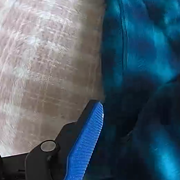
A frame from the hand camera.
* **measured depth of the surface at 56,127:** 208 mm
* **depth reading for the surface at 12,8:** 233 mm
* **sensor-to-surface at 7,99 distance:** 203 mm
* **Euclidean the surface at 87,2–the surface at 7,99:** 169 mm
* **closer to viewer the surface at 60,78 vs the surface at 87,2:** the surface at 60,78
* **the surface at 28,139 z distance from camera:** 195 mm
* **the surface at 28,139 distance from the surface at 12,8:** 148 mm
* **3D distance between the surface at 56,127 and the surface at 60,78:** 52 mm
